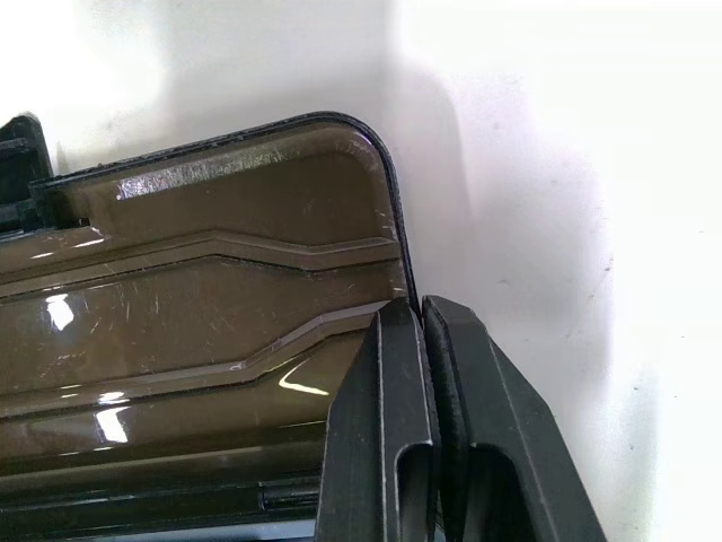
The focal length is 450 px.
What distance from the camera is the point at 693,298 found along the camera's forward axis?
0.10 metres

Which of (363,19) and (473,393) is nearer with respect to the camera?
(473,393)

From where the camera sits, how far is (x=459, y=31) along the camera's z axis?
99mm

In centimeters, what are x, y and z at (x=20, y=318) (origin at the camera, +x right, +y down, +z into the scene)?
(-8.6, 1.3, 11.3)

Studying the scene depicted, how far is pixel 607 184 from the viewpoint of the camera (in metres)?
0.10

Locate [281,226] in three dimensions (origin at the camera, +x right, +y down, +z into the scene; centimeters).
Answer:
(-1.6, -1.0, 9.9)

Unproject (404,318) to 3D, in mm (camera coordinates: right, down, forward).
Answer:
(9, 9, 79)

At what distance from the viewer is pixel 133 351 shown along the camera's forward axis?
109mm

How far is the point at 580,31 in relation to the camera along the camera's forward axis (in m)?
0.10

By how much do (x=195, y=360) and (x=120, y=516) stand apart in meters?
0.04

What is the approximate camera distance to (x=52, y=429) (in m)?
0.12

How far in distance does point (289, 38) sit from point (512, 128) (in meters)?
0.06

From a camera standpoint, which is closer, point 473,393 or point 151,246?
point 473,393

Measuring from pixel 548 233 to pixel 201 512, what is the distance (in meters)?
0.10

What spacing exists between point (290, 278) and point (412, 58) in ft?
0.19

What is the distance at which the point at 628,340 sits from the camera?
0.10 m

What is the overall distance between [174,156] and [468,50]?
2.77 inches

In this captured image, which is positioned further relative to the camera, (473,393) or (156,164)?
(156,164)

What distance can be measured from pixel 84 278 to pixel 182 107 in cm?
4.9

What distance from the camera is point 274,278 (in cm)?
10.1

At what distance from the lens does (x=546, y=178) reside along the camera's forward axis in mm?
100
